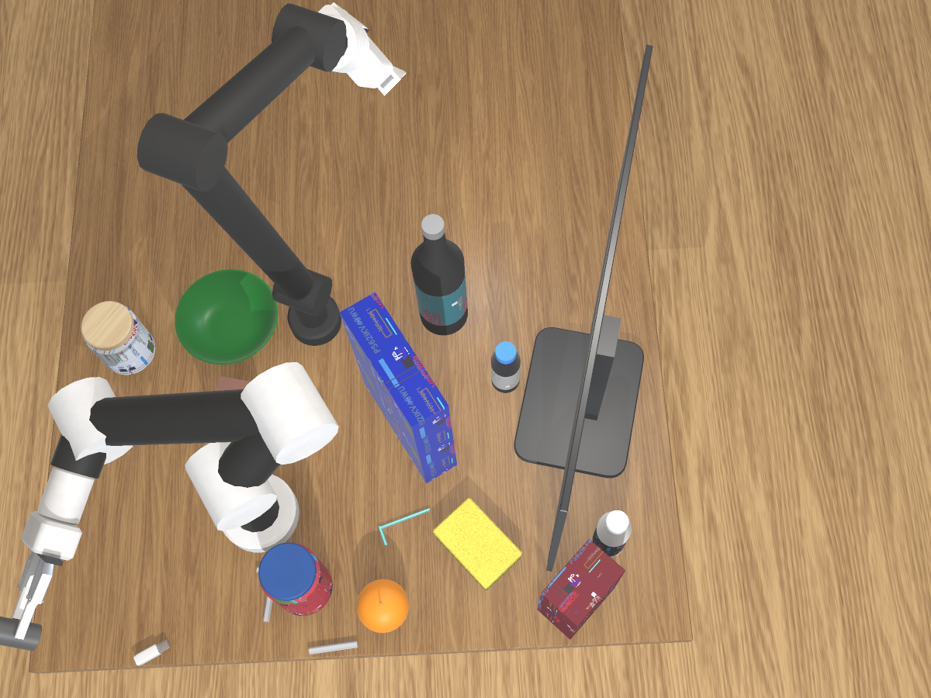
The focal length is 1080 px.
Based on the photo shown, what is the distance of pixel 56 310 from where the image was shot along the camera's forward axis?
272.5 centimetres

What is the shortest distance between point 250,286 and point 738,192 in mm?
1526

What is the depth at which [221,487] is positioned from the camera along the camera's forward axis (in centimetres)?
137.9

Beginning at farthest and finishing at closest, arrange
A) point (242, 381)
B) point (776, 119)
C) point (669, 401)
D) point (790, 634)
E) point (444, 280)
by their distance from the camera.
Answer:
point (776, 119)
point (669, 401)
point (790, 634)
point (242, 381)
point (444, 280)

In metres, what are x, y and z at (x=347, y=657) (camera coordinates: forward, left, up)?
(1.538, 0.167, -0.438)

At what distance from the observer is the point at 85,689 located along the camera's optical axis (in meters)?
2.391

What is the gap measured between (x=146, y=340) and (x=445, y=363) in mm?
459

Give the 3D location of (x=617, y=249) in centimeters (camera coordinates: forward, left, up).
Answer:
(174.5, -24.4, 16.1)

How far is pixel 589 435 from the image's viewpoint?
5.329ft

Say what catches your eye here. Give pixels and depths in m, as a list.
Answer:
- monitor (565, 374): 1.661 m
- plug (150, 652): 1.527 m

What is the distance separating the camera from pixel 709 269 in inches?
106.73

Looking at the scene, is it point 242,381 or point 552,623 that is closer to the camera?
point 552,623

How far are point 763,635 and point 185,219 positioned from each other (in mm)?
1525

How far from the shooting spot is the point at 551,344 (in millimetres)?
1679

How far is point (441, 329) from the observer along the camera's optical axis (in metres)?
1.677

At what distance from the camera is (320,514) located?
160.4cm

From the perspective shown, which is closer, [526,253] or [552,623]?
[552,623]

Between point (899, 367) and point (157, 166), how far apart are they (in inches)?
80.57
